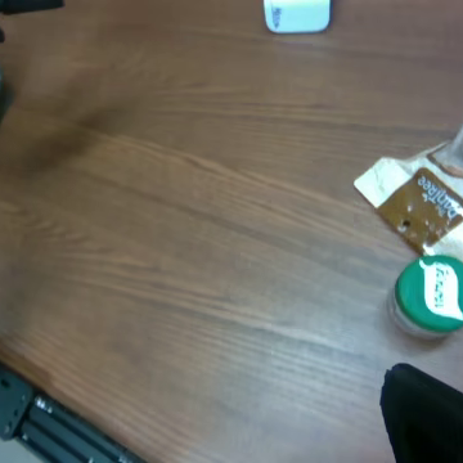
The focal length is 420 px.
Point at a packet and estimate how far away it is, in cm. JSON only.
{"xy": [462, 194], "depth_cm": 42.1}
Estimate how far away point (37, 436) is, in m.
0.500
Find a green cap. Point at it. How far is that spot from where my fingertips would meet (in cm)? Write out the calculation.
Where the fingertips would meet: pixel (184, 383), depth ≈ 9.5 cm
Green cap: pixel (439, 288), depth ≈ 35.3 cm
Forward = object depth - fingertip depth = 35.3 - 9.5 = 25.8 cm
Right of the fingertips ≈ 21.6 cm
Down from the fingertips ≈ 1.5 cm
Straight-line distance = √(forward² + right² + down²) = √(25.8² + 21.6² + 1.5²) = 33.7 cm
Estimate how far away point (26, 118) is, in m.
0.730
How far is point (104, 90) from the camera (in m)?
0.691
